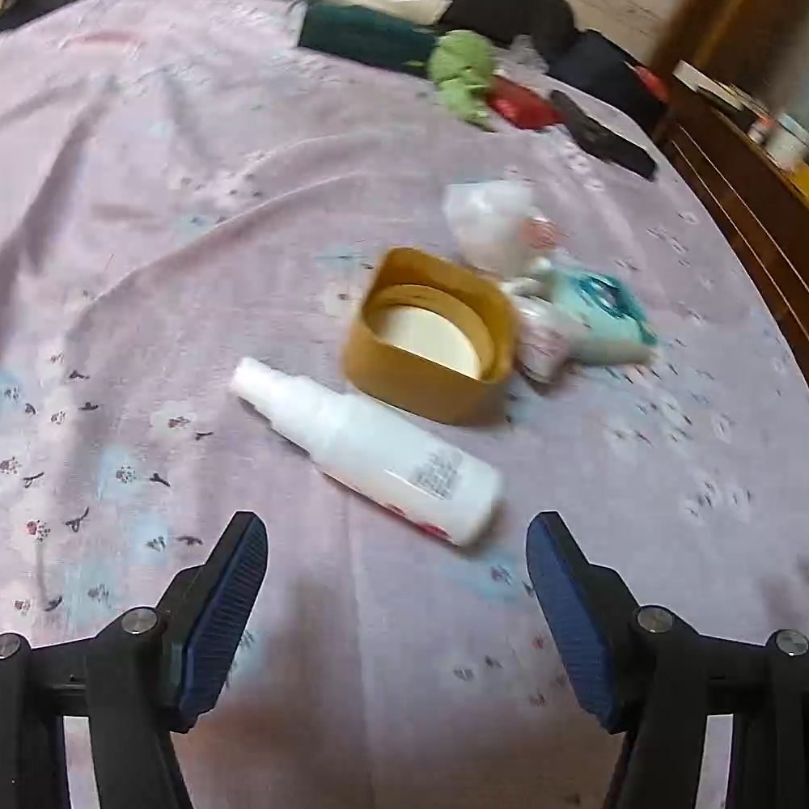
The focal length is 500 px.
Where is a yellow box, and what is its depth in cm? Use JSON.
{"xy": [433, 333], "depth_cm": 23.0}
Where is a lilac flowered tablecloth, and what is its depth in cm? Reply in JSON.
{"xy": [76, 256], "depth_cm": 19.2}
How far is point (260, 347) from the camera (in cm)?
19.8
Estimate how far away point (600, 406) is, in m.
0.24
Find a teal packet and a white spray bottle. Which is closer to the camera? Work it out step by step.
Teal packet: pixel (603, 314), depth ≈ 25.2 cm
White spray bottle: pixel (376, 451), depth ≈ 15.8 cm
Compare the depths: 15.8 < 25.2
Answer: white spray bottle
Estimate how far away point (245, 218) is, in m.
0.23
